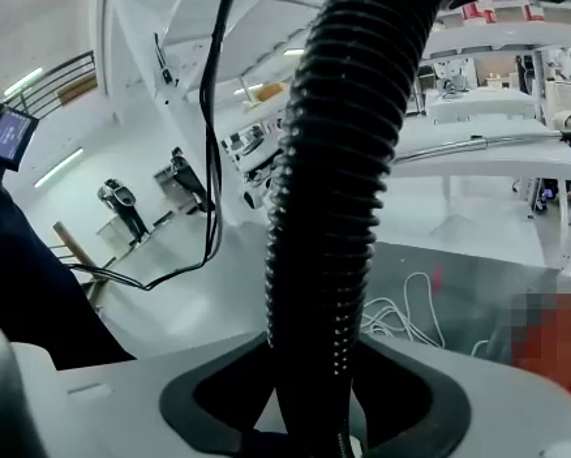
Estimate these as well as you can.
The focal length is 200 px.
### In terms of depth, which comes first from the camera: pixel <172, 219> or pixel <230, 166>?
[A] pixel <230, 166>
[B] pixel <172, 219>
[A] pixel <230, 166>

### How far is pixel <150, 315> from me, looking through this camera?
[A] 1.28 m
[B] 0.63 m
[A] 1.28 m

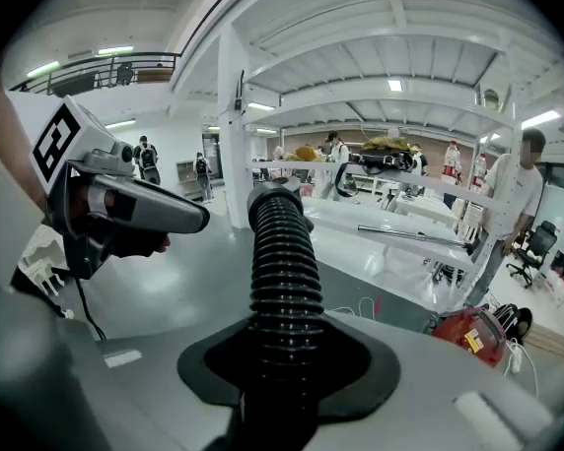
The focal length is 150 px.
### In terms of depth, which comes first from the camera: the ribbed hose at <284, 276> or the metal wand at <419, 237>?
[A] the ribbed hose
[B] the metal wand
[A] the ribbed hose

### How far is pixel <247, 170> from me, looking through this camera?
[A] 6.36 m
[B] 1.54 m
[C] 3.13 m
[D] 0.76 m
[B] 1.54 m

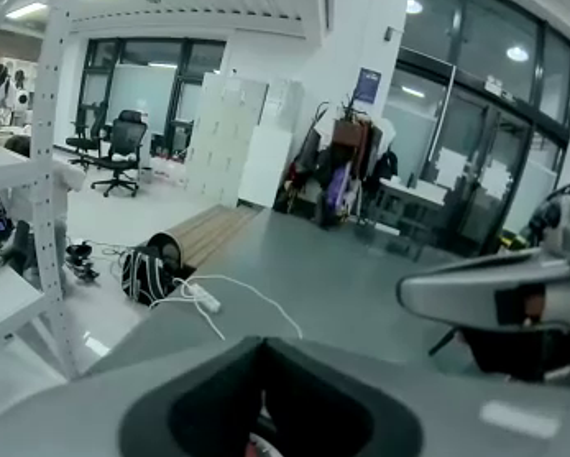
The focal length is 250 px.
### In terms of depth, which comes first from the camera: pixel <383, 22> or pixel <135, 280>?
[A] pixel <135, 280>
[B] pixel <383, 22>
[A] pixel <135, 280>

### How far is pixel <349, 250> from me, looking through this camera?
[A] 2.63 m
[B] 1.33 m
[A] 2.63 m

